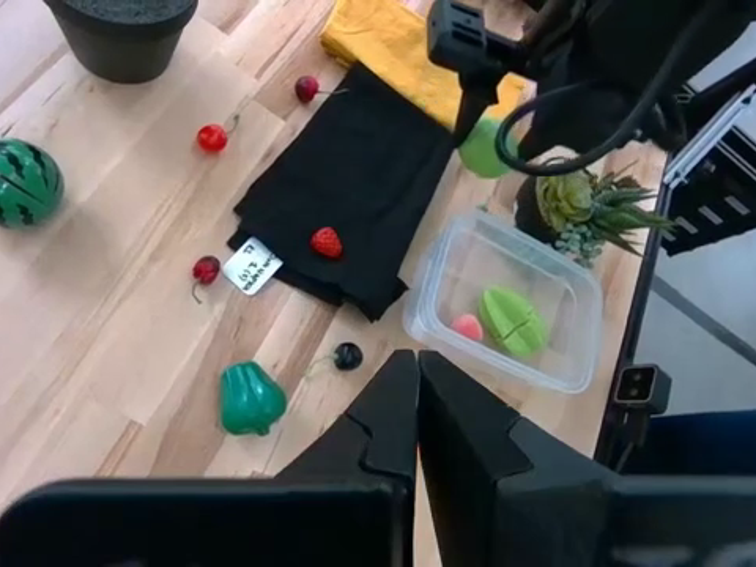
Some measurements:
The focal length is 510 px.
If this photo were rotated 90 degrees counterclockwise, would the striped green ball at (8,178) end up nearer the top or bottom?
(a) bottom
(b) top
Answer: a
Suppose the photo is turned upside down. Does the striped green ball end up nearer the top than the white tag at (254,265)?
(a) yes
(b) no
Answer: b
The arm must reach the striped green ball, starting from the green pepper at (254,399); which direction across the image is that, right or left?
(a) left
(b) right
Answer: a
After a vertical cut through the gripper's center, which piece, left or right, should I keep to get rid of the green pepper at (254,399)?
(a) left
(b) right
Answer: b
